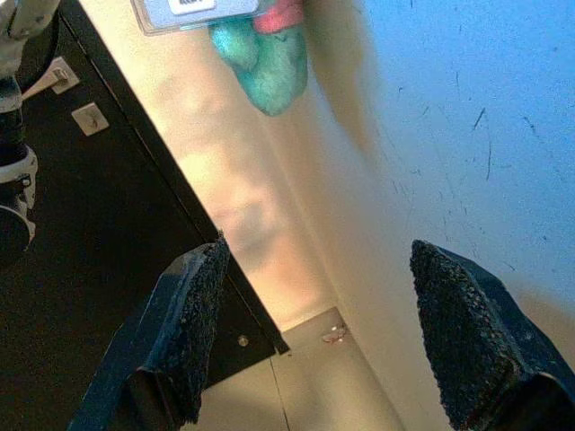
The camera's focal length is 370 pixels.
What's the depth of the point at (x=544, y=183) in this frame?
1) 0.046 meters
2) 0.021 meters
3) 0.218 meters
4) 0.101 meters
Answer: 4)
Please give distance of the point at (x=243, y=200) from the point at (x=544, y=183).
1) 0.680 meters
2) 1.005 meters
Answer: 1)
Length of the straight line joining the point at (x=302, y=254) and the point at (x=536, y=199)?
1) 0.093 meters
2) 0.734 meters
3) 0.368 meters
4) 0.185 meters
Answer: 2)
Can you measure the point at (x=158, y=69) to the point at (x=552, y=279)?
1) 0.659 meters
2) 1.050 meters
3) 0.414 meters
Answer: 1)
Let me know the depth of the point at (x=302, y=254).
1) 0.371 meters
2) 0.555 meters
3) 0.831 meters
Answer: 3)
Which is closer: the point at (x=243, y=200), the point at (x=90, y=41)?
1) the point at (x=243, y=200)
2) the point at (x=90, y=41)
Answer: 2)
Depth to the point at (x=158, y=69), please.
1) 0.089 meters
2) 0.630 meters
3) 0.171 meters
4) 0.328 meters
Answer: 2)
